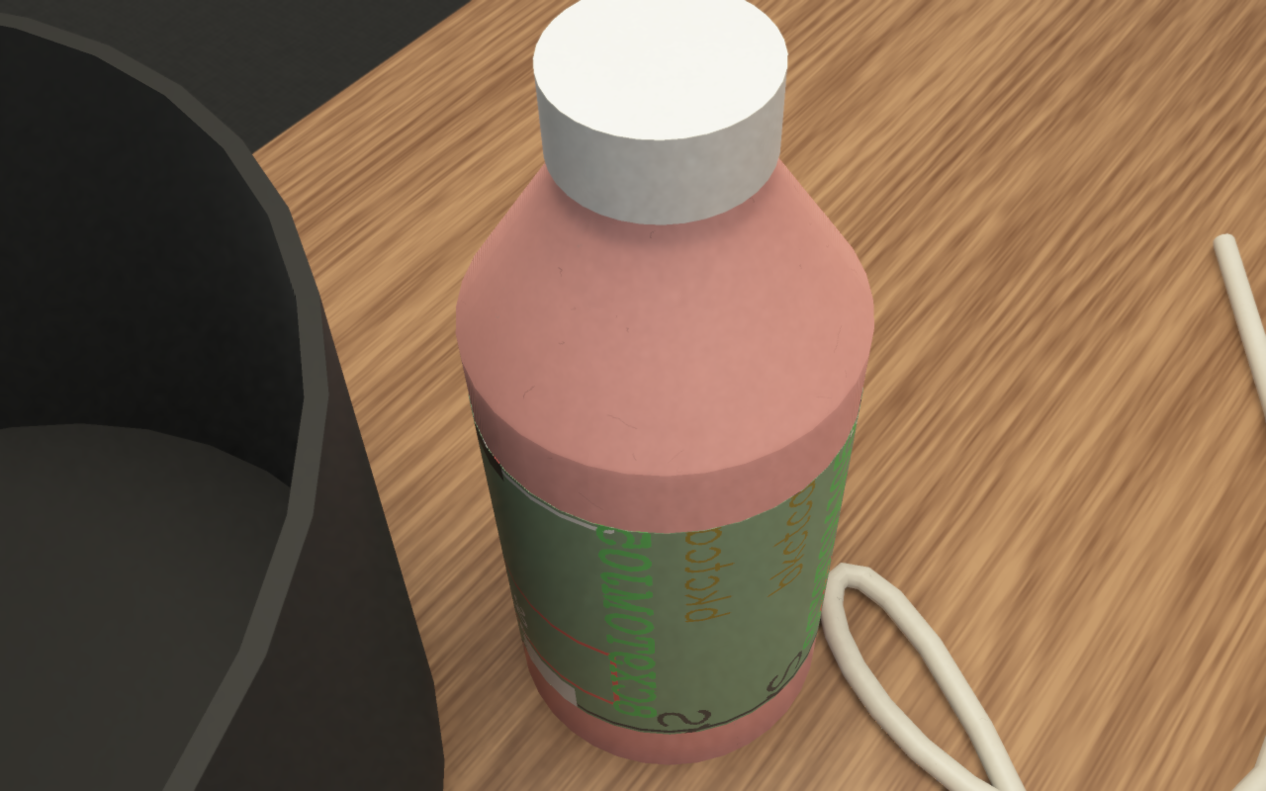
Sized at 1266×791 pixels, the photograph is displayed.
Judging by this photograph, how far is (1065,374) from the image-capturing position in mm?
296

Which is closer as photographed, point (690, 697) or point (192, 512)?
point (690, 697)

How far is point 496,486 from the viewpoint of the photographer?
7.51 inches

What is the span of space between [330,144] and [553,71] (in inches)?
8.90

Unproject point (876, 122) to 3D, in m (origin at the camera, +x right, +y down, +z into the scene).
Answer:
(0.070, -0.078, 0.354)

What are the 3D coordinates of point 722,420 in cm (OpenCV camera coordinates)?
(1.2, 0.3, 16.0)

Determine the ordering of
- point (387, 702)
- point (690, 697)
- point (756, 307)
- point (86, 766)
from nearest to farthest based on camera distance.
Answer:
point (756, 307) → point (387, 702) → point (690, 697) → point (86, 766)

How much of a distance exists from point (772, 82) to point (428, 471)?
16.4 centimetres

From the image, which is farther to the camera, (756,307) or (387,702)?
(387,702)

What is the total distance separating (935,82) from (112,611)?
0.860ft

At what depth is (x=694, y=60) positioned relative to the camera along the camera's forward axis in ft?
0.478

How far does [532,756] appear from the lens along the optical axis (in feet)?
0.793

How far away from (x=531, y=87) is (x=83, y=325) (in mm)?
157

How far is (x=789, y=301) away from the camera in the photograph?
16.0 cm

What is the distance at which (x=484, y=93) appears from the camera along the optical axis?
1.206 feet

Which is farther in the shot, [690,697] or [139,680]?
[139,680]

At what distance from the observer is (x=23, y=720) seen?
0.804ft

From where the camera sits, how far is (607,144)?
0.458 feet

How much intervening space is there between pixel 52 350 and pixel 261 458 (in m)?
0.050

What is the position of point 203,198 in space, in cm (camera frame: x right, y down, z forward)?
(-7.1, -3.2, 20.4)

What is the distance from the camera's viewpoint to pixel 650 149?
13.9 centimetres

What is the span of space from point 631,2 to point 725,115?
2.4 centimetres

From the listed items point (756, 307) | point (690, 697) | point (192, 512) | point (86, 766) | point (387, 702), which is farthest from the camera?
point (192, 512)
